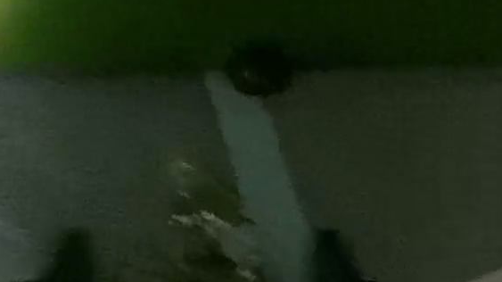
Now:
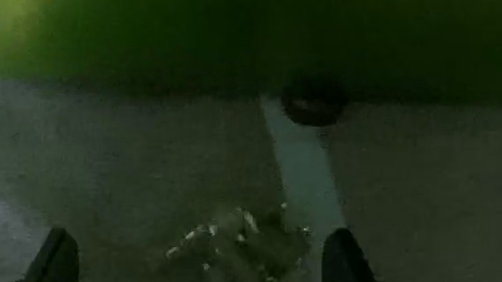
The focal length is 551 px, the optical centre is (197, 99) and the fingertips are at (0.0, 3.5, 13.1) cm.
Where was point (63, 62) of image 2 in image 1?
[15, 50]
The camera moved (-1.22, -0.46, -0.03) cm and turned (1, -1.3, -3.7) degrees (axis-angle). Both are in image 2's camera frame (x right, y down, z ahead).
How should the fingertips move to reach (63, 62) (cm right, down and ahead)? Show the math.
Same point in image 1: (15, 50)
Lens distortion: too large to triangulate
Depth by eye ≈ 15.9 cm
Right of the camera = (x - centre x) · depth / focal length = (63 - 197) · 15.9 / 551 = -3.9 cm
Down from the camera = (y - centre y) · depth / focal length = (62 - 99) · 15.9 / 551 = -1.1 cm
From the fingertips = (right, down, depth) - fingertips = (-3.9, -1.1, 15.9) - (0.0, 3.5, 13.1) = (-3.9, -4.6, 2.8) cm
Between the fingers? no
